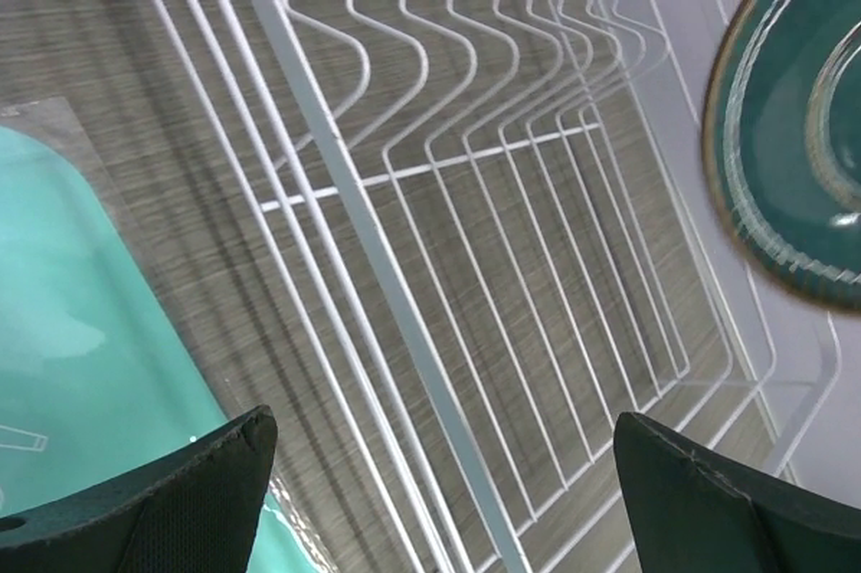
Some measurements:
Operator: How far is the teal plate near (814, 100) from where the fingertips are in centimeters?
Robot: ~15.6 centimetres
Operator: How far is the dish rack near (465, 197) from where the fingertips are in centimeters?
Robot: ~22.0 centimetres
